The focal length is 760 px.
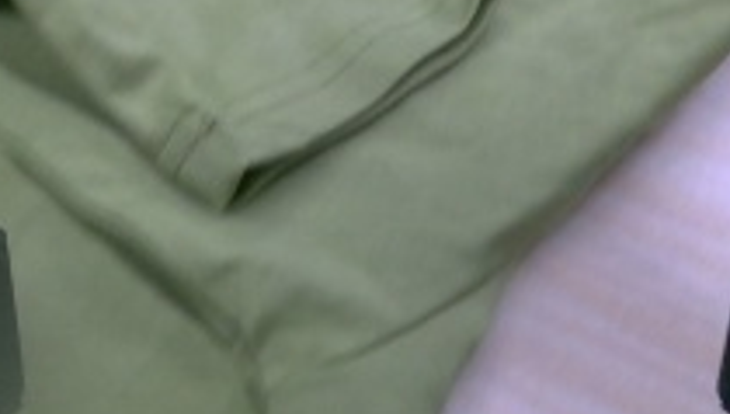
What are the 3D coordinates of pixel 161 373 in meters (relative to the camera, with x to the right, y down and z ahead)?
(-0.038, 0.031, 0.136)

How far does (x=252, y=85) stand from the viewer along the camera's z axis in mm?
174

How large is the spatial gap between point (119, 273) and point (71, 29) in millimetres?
66

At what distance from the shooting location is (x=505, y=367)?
14.8 cm

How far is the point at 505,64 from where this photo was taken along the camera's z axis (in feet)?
0.597

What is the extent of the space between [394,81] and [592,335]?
2.77 inches

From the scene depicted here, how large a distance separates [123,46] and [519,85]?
0.306 feet

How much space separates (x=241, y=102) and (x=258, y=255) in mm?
44

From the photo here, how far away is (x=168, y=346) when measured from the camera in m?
0.139

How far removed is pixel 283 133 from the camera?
164 millimetres

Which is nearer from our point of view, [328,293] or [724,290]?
[328,293]

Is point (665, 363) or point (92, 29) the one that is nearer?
point (665, 363)

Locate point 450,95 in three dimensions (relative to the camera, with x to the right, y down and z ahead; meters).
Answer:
(0.019, -0.025, 0.175)

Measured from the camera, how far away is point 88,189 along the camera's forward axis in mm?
153

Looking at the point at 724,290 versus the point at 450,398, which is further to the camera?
the point at 724,290

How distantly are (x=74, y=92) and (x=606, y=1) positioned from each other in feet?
0.438

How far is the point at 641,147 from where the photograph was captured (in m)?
0.184

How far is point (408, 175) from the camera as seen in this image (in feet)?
0.522

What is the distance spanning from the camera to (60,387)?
5.23 inches

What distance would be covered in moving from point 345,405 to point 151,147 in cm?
7.1

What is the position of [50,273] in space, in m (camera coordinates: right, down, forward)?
(-0.063, 0.013, 0.146)
